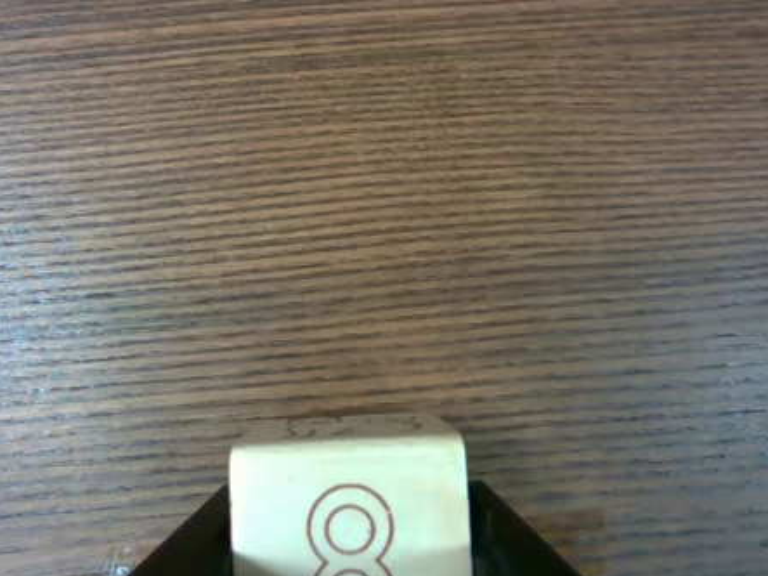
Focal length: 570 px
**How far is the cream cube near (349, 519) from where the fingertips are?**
2.4 centimetres.

